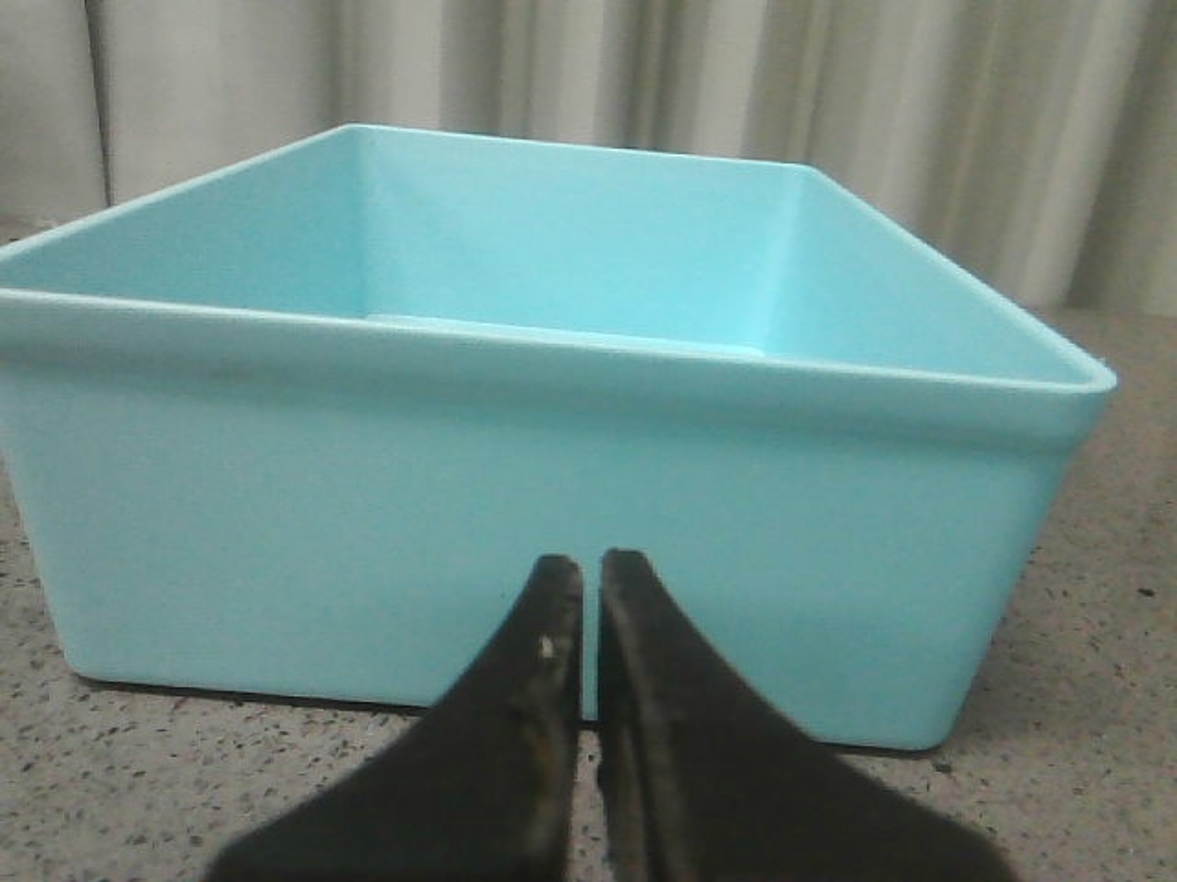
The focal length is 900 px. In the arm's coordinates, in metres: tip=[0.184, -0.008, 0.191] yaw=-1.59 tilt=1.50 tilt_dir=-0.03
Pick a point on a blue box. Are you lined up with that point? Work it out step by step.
Blue box: at (361, 368)
Spot straight below the gripper: below the image
Error right in the image ≈ -0.045 m
Error up in the image ≈ 0.077 m
Image right, in the arm's axes = (cos(yaw), sin(yaw)) = (cos(-1.59), sin(-1.59)) = (-0.019, -1.000)
Image up, in the arm's axes = (-sin(yaw), cos(yaw)) = (1.000, -0.019)
Move = error right × image right + error up × image up = -0.045 × (-0.019, -1.000) + 0.077 × (1.000, -0.019) = (0.078, 0.044) m
New position = tip + move = (0.184, -0.008) + (0.078, 0.044) = (0.262, 0.036) m
Length of the move = √(0.078² + 0.044²) = 0.090 m
Lined up (within 0.02 m)? 0.090 ≥ 0.02, so no
